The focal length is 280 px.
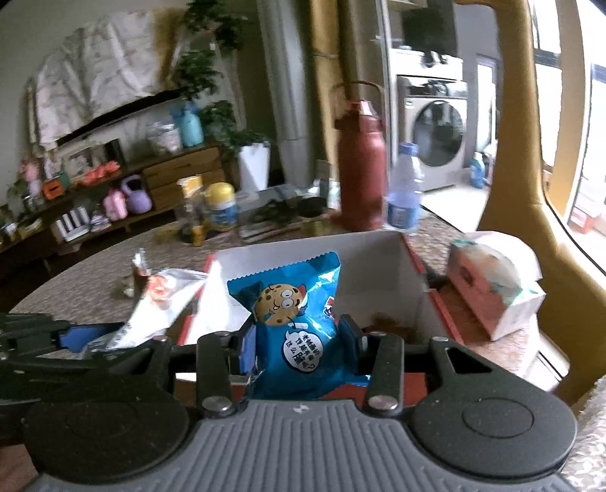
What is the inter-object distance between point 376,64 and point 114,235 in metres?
2.050

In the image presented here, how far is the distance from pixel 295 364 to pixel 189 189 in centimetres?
55.6

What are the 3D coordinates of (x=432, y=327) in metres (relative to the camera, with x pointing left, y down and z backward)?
(-0.146, 0.082, -0.282)

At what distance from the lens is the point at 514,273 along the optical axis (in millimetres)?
304

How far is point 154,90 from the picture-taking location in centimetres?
144.6

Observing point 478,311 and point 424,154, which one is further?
point 424,154

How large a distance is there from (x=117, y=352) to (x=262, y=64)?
1902 mm

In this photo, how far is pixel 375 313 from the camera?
0.400 m

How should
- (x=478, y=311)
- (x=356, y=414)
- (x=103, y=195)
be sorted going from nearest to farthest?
(x=356, y=414) → (x=478, y=311) → (x=103, y=195)

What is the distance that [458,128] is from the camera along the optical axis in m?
1.665

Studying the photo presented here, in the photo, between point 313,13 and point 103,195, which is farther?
point 103,195

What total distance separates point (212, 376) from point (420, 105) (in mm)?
1872

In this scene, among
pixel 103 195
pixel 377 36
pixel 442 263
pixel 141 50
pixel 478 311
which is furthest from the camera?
pixel 103 195

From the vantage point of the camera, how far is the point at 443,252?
0.499 metres

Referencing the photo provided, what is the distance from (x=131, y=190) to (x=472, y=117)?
2522 millimetres

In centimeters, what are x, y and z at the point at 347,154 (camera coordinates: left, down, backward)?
(-8.9, -18.6, -50.9)

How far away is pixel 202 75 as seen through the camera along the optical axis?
1.401 metres

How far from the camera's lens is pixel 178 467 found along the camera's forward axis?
0.035 m

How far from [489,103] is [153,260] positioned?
2.577m

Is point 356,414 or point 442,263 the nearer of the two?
point 356,414

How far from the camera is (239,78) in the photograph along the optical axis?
1544 mm

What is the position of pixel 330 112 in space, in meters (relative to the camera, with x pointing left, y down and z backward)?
(-0.173, -0.814, -1.503)

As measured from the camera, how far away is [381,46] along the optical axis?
1.152m
